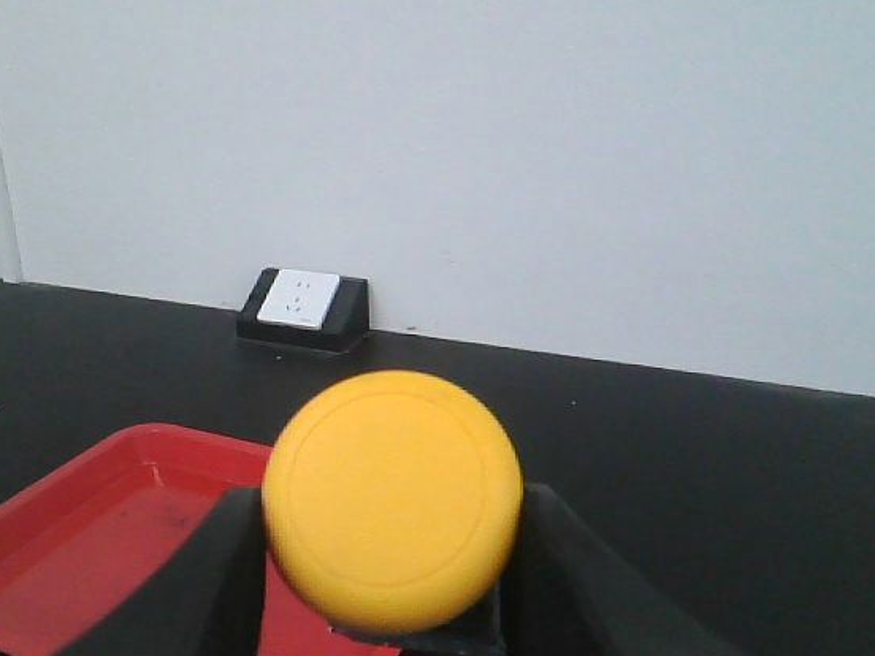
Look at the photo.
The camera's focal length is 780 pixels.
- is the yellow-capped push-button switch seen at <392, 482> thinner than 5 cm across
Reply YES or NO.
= YES.
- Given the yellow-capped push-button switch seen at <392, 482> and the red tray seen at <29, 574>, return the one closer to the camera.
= yellow-capped push-button switch
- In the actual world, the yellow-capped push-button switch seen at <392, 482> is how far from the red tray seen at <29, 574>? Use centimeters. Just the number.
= 53.5
